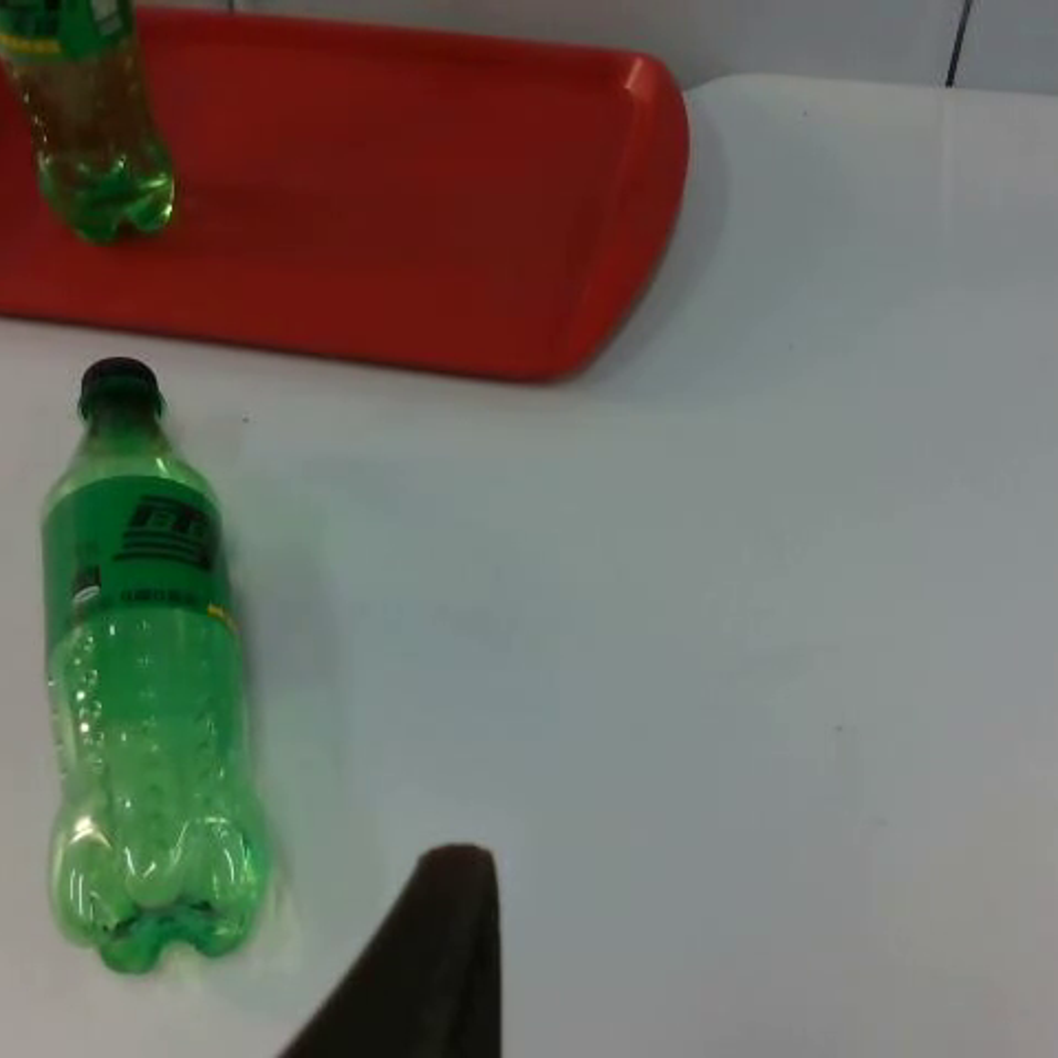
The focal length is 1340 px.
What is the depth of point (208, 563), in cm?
45.5
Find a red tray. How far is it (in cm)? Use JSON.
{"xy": [411, 199], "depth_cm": 65.6}
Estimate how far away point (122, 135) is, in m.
0.60
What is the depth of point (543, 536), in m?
0.52
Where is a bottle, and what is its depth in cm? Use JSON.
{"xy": [159, 858], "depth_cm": 38.5}
